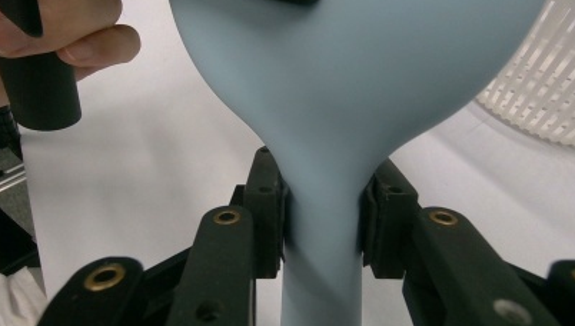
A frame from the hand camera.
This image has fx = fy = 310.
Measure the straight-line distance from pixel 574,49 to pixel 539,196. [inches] 3.2 in
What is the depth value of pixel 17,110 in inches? 5.0 in
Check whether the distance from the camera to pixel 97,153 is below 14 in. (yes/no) yes
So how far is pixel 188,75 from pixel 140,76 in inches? 1.7 in
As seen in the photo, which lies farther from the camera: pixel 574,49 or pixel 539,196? pixel 539,196
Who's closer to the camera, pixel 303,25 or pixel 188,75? pixel 303,25
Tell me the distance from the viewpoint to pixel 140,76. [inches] 11.0 in
